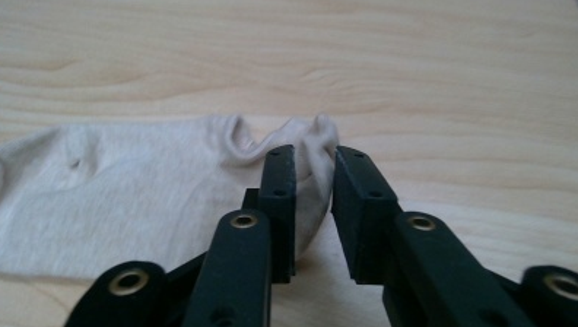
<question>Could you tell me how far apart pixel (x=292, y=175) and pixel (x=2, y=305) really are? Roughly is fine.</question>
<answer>Going straight from pixel (x=292, y=175) to pixel (x=2, y=305) covers 12 centimeters.</answer>
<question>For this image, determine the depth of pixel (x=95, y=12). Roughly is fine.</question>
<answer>The estimated depth of pixel (x=95, y=12) from the camera is 23 centimeters.</answer>
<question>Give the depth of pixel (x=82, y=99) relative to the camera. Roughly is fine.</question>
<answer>The photo places pixel (x=82, y=99) at a depth of 18 centimeters.</answer>
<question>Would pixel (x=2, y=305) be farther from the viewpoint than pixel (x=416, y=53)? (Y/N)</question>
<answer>N</answer>
